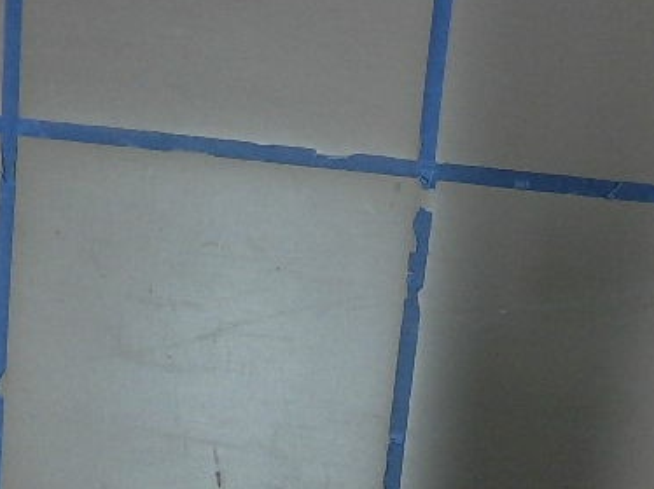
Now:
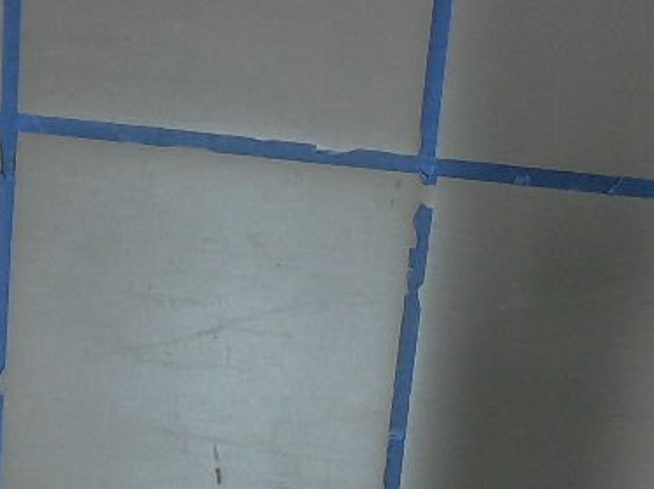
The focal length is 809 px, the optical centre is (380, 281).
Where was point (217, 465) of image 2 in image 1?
[218, 468]
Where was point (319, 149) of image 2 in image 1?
[319, 153]
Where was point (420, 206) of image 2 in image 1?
[420, 210]
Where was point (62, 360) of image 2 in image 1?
[62, 364]
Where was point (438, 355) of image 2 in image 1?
[438, 358]
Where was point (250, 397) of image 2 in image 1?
[251, 400]
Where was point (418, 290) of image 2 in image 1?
[418, 294]
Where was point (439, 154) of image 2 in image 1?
[439, 158]
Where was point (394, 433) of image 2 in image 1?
[394, 437]
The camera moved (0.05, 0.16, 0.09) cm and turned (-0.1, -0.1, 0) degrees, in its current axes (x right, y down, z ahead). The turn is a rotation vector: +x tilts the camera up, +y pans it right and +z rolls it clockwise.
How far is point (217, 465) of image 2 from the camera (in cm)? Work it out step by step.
In image 1: (218, 468)
Lens distortion: small
Corrected for the turn = (218, 468) rotated by (0.1, 0.1, 0) degrees = (220, 466)
Parallax in x = 220 − 217 = 3 px, too small to triangulate
Depth ≈ 47.7 cm
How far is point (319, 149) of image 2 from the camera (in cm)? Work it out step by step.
In image 1: (319, 153)
Lens distortion: small
Corrected for the turn = (319, 153) rotated by (0.1, 0.1, 0) degrees = (320, 152)
Parallax in y = 152 − 149 = 3 px, too small to triangulate
Depth ≈ 44.8 cm
